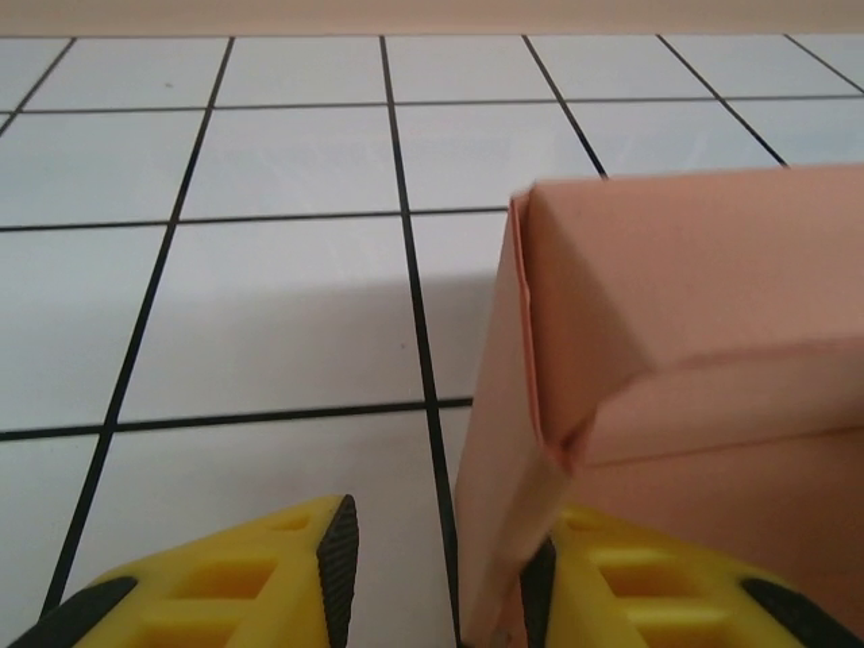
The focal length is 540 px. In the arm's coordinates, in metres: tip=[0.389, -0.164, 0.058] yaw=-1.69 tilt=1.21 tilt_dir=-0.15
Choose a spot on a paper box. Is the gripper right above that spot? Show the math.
Paper box: at (691, 331)
Going straight down, the gripper lands at: (424, 607)
Error right in the picture ~ 0.022 m
Error up in the picture ~ -0.002 m
Picture right, in the arm's axes = (cos(yaw), sin(yaw)) = (cos(-1.69), sin(-1.69)) = (-0.119, -0.993)
Picture up, in the arm's axes = (-sin(yaw), cos(yaw)) = (0.993, -0.119)
Move = error right * picture right + error up * picture up = 0.022 * (-0.119, -0.993) + (-0.002) * (0.993, -0.119) = (-0.005, -0.022) m
New position = tip + move = (0.389, -0.164) + (-0.005, -0.022) = (0.384, -0.186) m
Length of the move = sqrt((-0.005)**2 + (-0.022)**2) = 0.023 m
Lined up (within 0.02 m)? 0.023 >= 0.02, so no
